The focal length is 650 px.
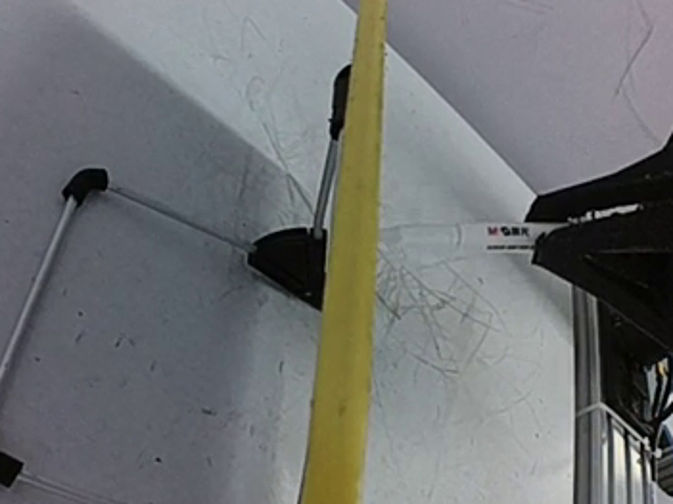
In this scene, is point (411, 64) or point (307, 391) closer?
point (307, 391)

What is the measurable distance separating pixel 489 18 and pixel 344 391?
0.645m

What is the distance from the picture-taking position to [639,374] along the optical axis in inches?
23.14

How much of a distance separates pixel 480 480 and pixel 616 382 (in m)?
0.240

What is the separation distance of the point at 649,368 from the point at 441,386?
31.2 cm

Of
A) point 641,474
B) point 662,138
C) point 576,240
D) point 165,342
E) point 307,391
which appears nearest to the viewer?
point 576,240

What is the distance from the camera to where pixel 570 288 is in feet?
2.056

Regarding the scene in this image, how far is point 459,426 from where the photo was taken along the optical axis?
1.296ft

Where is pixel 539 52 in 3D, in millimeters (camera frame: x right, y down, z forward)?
(216, -208, 645)

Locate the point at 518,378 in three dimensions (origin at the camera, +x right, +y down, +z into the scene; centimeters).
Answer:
(13.7, 9.6, 47.3)

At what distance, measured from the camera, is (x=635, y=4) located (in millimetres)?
586

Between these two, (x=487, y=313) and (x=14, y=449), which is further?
(x=487, y=313)

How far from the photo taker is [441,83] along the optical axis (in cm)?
69.5

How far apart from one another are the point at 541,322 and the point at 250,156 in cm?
30.1

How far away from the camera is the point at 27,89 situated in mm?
304

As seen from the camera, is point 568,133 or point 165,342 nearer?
point 165,342

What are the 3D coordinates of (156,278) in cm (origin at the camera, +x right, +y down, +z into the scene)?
(-8.5, 1.3, 30.2)

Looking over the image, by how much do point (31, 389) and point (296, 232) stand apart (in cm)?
18.5

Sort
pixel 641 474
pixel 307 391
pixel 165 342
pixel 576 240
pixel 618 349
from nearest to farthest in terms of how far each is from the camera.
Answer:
pixel 576 240, pixel 165 342, pixel 307 391, pixel 641 474, pixel 618 349

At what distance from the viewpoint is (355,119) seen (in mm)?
100

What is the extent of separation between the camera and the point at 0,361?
22.8 centimetres

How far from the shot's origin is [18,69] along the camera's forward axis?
1.002 feet

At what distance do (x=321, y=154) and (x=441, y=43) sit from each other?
0.960 feet
